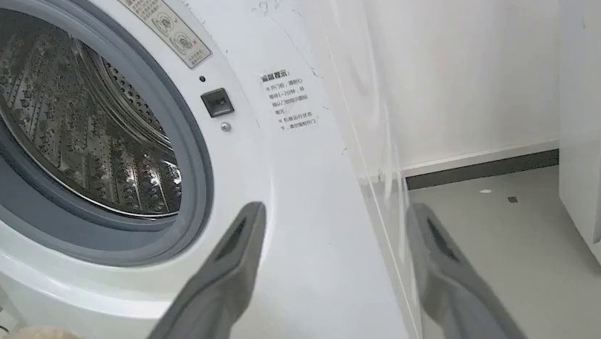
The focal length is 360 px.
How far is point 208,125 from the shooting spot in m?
0.330

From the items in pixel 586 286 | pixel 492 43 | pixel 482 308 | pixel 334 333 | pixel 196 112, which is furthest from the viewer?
pixel 492 43

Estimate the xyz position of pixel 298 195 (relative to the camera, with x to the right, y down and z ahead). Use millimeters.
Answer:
(-2, 24, 324)

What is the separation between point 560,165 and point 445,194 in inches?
10.92

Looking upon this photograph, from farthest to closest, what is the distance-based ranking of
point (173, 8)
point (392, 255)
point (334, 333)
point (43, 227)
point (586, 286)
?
point (586, 286), point (43, 227), point (334, 333), point (392, 255), point (173, 8)

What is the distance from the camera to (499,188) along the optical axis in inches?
31.17

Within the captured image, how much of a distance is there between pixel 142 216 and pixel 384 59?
0.544 meters

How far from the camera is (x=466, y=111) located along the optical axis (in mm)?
761

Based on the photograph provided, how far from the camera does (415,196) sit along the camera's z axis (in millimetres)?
877

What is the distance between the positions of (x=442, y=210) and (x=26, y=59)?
0.789 meters

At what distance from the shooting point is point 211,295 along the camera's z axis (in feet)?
0.255

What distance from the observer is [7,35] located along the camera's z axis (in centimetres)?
44.9

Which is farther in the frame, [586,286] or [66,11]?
[586,286]

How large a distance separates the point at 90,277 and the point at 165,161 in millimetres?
196

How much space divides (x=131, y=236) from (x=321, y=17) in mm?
384

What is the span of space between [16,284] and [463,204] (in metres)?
0.834

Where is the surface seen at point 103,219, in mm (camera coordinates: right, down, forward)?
(-286, 74, 537)

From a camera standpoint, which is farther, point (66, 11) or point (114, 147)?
point (114, 147)

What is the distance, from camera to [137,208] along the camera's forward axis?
566 mm

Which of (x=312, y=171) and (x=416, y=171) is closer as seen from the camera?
(x=312, y=171)

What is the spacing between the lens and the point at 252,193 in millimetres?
360

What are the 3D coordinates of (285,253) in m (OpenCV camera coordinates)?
(-0.015, 0.088, 0.368)

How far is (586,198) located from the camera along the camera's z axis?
0.520m
